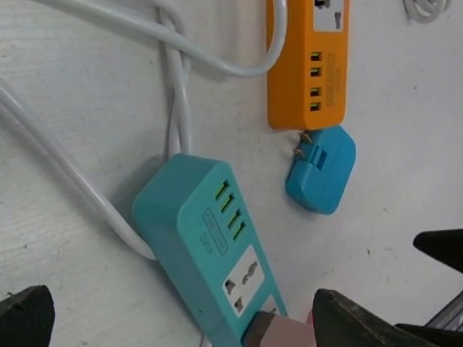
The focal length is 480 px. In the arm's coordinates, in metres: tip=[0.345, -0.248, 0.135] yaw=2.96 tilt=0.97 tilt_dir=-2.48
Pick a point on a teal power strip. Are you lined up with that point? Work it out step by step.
Teal power strip: pixel (191, 217)
Where the gripper would land if lowered vertically: (21, 243)
Error right in the picture ≈ 0.065 m
Error up in the picture ≈ 0.011 m
Picture right, in the arm's axes = (cos(yaw), sin(yaw)) = (cos(2.96), sin(2.96)) = (-0.984, 0.181)
Picture up, in the arm's axes = (-sin(yaw), cos(yaw)) = (-0.181, -0.984)
Move = error right × picture right + error up × picture up = 0.065 × (-0.984, 0.181) + 0.011 × (-0.181, -0.984) = (-0.066, 0.001) m
Target = tip + move = (0.345, -0.248) + (-0.066, 0.001) = (0.279, -0.247) m
Distance to move = √((-0.066)² + 0.001²) = 0.066 m
Lined up (within 0.02 m)? 0.066 ≥ 0.02, so no
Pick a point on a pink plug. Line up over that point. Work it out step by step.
Pink plug: pixel (278, 341)
Where the gripper would land if lowered vertically: (21, 243)
Error right in the picture ≈ 0.126 m
Error up in the picture ≈ -0.069 m
Picture right, in the arm's axes = (cos(yaw), sin(yaw)) = (cos(2.96), sin(2.96)) = (-0.984, 0.181)
Picture up, in the arm's axes = (-sin(yaw), cos(yaw)) = (-0.181, -0.984)
Move = error right × picture right + error up × picture up = 0.126 × (-0.984, 0.181) + (-0.069) × (-0.181, -0.984) = (-0.111, 0.091) m
Target = tip + move = (0.345, -0.248) + (-0.111, 0.091) = (0.234, -0.157) m
Distance to move = √((-0.111)² + 0.091²) = 0.144 m
Already lined up (within 0.02 m)? 0.144 ≥ 0.02, so no
